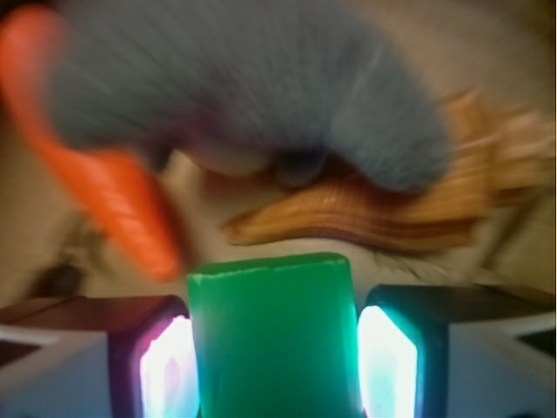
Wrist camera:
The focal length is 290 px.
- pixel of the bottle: Not visible
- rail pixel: Rail not visible
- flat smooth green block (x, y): <271, 340>
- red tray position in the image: Red tray not found
